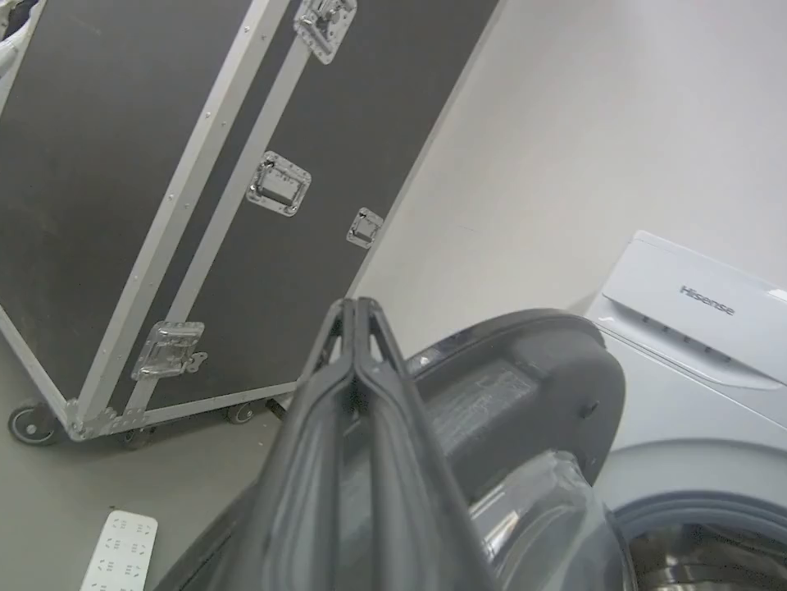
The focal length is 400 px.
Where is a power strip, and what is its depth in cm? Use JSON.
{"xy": [120, 562], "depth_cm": 68.3}
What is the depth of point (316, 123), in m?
0.850
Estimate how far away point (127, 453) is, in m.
0.968
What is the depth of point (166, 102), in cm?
72.7
